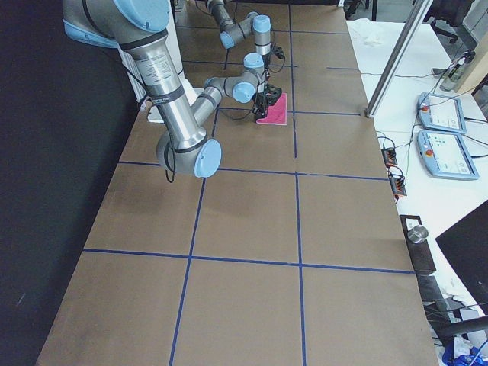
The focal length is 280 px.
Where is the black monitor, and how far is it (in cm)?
(464, 245), 88.0 cm
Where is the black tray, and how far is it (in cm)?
(420, 253), 107.1 cm
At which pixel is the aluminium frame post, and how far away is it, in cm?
(418, 14), 101.8 cm
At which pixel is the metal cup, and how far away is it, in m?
(415, 235), 1.081 m
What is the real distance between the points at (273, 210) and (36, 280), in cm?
86.7
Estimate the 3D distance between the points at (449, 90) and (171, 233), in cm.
180.2
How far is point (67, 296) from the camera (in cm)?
94.9
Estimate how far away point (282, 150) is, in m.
1.318
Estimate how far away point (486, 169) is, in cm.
138.5
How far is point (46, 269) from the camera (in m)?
0.988
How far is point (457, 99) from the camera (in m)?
1.677
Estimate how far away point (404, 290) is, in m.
0.958
